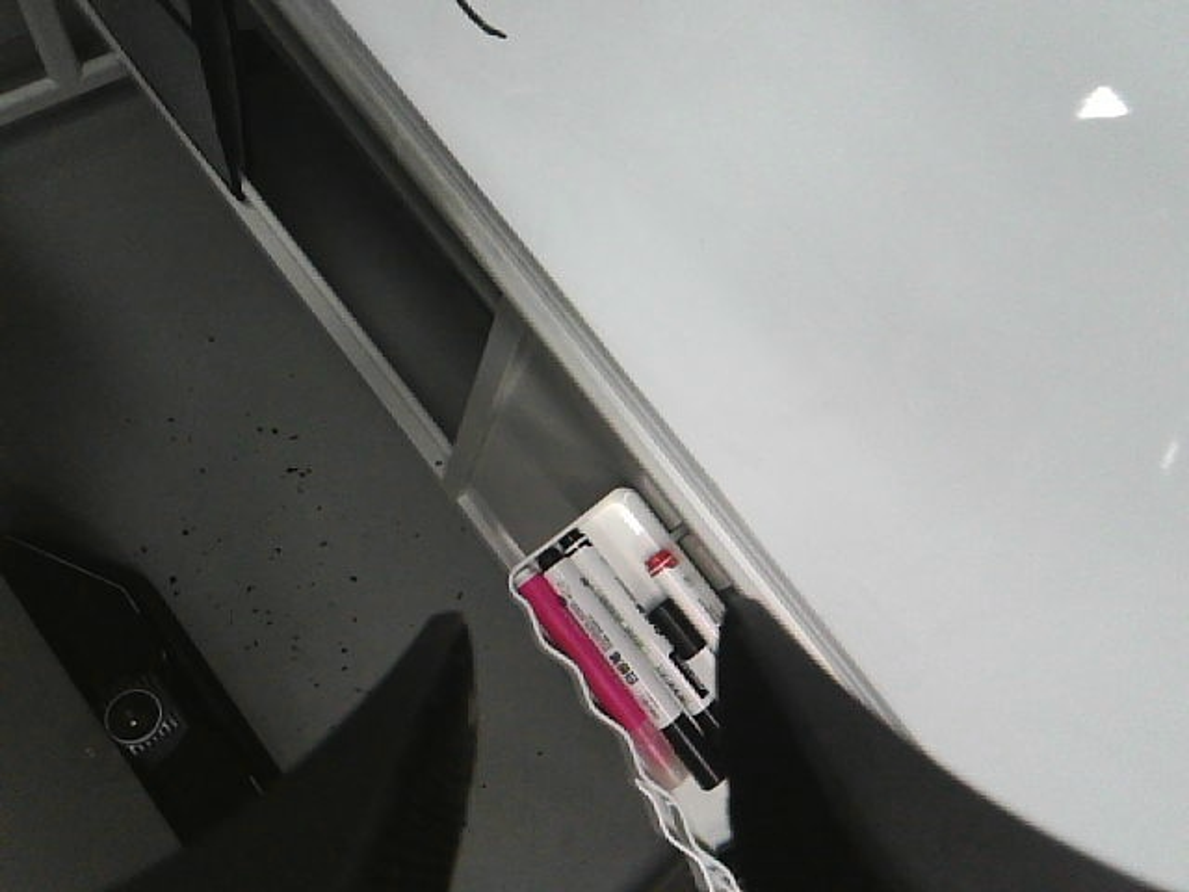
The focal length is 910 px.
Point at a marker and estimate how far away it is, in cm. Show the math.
Pixel: (563, 630)
Edge pixels: (523, 571), (679, 784)
Size in pixels = √((679 − 523)² + (784 − 571)²) = 264 px
True size ≈ 13.3 cm
Depth = focal length × true size ÷ size in pixels = 910 × 13.3 ÷ 264 = 45.8 cm
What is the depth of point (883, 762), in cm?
7.7
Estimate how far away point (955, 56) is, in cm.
26.1
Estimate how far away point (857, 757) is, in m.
0.078
